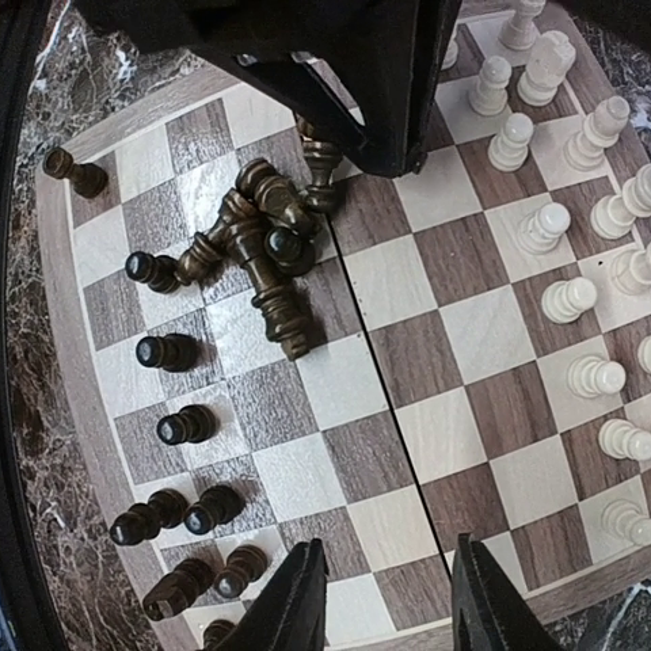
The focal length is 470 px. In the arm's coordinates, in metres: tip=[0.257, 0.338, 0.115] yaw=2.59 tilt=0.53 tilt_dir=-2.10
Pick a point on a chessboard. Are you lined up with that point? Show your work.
Chessboard: pixel (429, 423)
Spot straight below the gripper: (393, 481)
Gap right in the picture ≈ 0.013 m
Gap up in the picture ≈ 0.022 m
Picture right, in the arm's axes = (cos(yaw), sin(yaw)) = (cos(2.59), sin(2.59)) = (-0.852, 0.524)
Picture up, in the arm's axes = (-sin(yaw), cos(yaw)) = (-0.524, -0.852)
Move = gap right · picture right + gap up · picture up = 0.013 · (-0.852, 0.524) + 0.022 · (-0.524, -0.852) = (-0.023, -0.012) m
Target = tip + move = (0.257, 0.338) + (-0.023, -0.012) = (0.234, 0.326) m
Distance to move = √((-0.023)² + (-0.012)²) = 0.026 m
Lined up (within 0.02 m)? 0.026 ≥ 0.02, so no
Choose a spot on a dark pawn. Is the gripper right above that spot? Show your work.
Dark pawn: pixel (139, 525)
Spot straight below the gripper: (393, 481)
Gap right in the picture ≈ -0.089 m
Gap up in the picture ≈ -0.014 m
Picture right, in the arm's axes = (cos(yaw), sin(yaw)) = (cos(2.59), sin(2.59)) = (-0.852, 0.524)
Picture up, in the arm's axes = (-sin(yaw), cos(yaw)) = (-0.524, -0.852)
Move = gap right · picture right + gap up · picture up = -0.089 · (-0.852, 0.524) + (-0.014) · (-0.524, -0.852) = (0.083, -0.035) m
Target = tip + move = (0.257, 0.338) + (0.083, -0.035) = (0.340, 0.303) m
Distance to move = √(0.083² + (-0.035)²) = 0.090 m
Lined up (within 0.02 m)? 0.090 ≥ 0.02, so no
